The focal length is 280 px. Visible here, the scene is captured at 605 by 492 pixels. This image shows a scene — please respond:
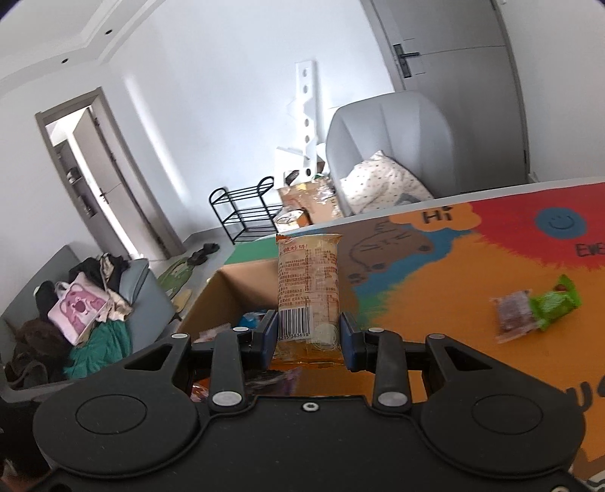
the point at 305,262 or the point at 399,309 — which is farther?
the point at 399,309

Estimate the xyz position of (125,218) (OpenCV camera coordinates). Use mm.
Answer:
(-2098, -358, 2696)

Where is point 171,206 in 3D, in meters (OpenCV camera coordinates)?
(-1.437, -0.450, 2.637)

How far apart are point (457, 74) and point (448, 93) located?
0.492 ft

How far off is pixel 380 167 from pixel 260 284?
73.0 cm

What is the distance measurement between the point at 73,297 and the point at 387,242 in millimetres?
1734

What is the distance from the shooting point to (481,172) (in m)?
1.667

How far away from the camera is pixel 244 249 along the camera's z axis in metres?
0.606

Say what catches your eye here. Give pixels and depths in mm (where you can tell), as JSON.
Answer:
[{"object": "brown snack packet", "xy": [512, 312], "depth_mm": 218}, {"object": "long clear-wrapped orange pastry pack", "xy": [308, 280]}, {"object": "green wrapper", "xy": [556, 303]}, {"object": "colourful play mat", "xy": [454, 303], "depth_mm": 291}]

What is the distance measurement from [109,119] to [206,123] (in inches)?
44.35

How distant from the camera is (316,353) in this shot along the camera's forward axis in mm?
126

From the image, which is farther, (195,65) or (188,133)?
(188,133)

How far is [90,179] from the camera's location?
261.7 cm

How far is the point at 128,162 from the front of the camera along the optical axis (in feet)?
7.400

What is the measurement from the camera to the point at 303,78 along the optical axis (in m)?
1.621

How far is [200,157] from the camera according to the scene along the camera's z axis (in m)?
2.274

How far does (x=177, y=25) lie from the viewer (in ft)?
5.098

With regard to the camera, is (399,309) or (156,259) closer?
(399,309)
